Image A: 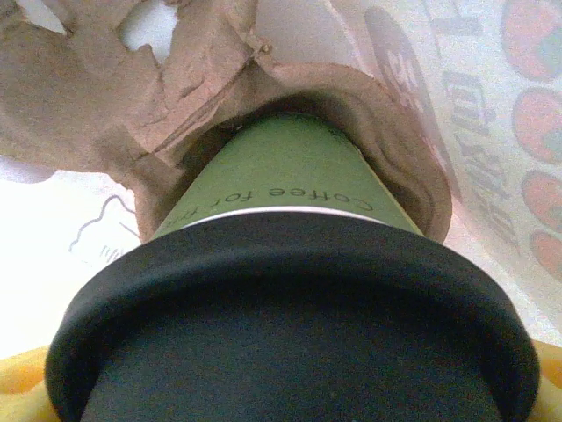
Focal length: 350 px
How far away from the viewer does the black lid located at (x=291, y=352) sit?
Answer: 52 mm.
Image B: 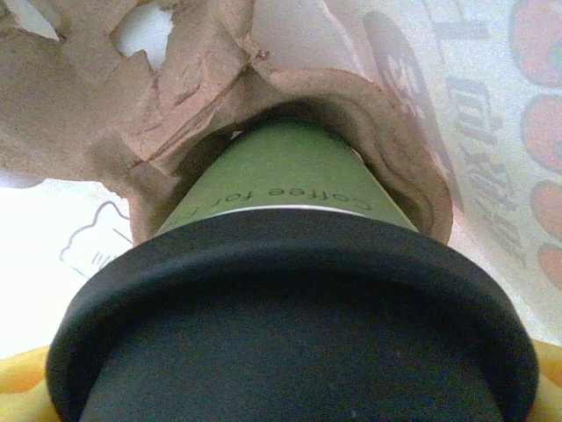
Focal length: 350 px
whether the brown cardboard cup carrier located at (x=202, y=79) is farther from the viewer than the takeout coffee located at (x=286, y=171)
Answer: Yes.
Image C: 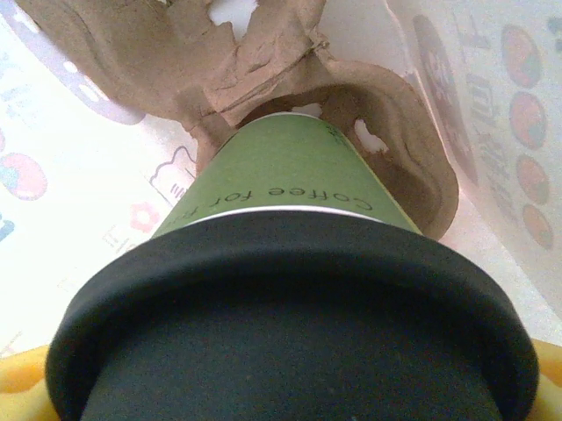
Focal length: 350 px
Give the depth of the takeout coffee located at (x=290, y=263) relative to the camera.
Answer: 55 mm.
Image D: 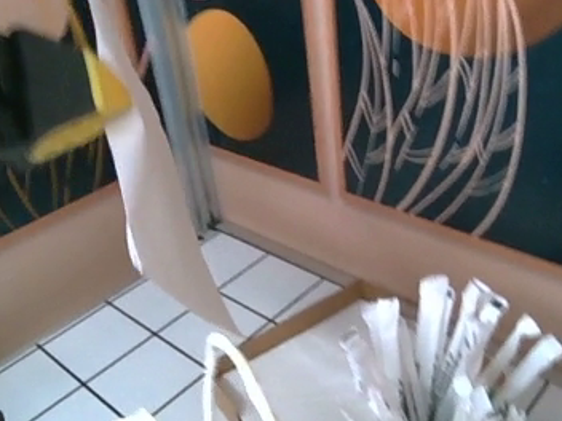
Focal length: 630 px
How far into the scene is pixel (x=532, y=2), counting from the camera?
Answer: 514 mm.
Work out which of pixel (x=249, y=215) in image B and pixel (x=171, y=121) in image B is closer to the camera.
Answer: Pixel (x=249, y=215) in image B.
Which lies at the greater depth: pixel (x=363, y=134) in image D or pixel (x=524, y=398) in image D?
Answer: Pixel (x=363, y=134) in image D.
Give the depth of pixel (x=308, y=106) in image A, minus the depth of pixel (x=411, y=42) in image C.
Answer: -25 mm.
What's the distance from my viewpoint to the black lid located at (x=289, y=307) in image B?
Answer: 54 mm.
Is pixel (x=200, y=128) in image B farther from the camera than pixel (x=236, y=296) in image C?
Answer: Yes.
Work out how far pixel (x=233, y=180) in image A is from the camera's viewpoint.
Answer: 88 mm.
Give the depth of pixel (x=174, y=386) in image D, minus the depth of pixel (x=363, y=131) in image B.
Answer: 546 mm.
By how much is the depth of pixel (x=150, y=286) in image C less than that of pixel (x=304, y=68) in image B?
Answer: 82 mm.
